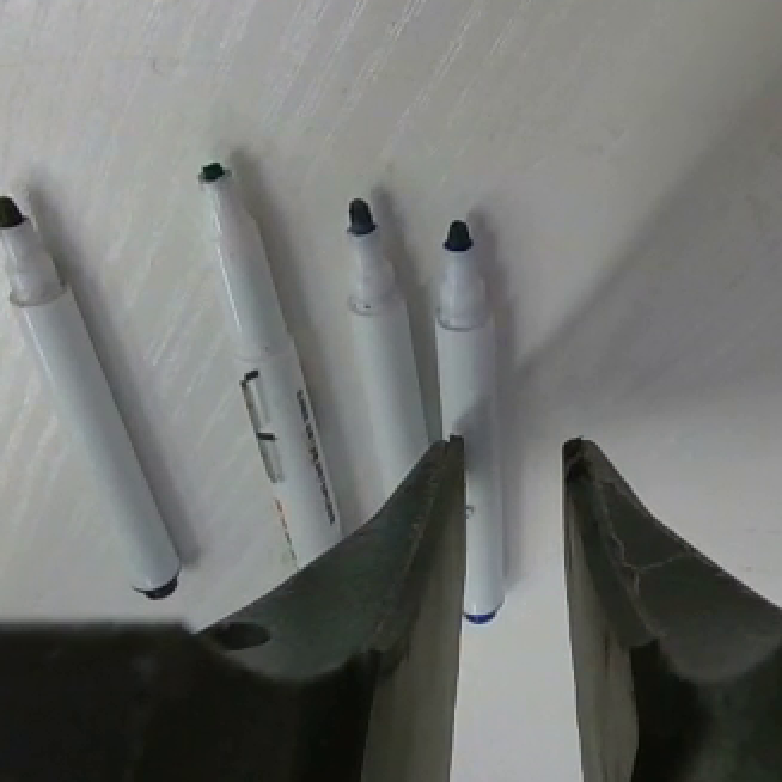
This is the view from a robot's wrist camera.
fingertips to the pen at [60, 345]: 7 centimetres
